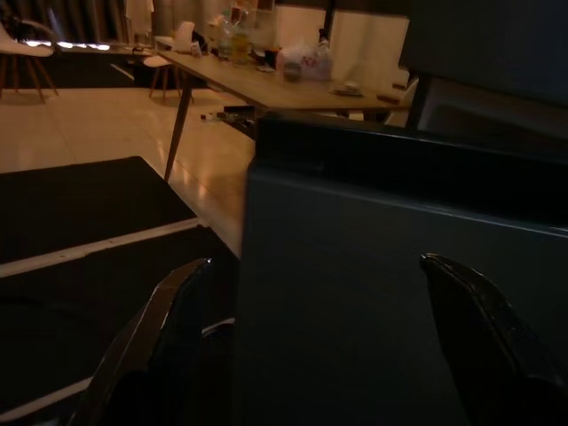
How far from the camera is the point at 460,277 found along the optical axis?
0.093m

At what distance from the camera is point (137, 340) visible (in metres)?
0.072

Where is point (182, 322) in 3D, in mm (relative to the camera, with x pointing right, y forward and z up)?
(-24, 85, -27)

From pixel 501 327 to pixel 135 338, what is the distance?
3.00 inches

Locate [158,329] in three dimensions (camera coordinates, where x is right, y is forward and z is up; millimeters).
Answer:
(-26, 75, -25)

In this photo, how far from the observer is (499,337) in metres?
0.073

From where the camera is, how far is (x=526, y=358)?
68 mm

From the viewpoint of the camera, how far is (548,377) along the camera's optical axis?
0.064 m

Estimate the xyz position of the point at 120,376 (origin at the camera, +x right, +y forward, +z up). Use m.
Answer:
(-0.031, 0.068, -0.032)

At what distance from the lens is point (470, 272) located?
0.344ft

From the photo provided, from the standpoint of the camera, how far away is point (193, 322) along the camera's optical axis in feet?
0.309

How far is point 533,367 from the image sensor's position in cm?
6.6

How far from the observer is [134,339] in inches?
2.84
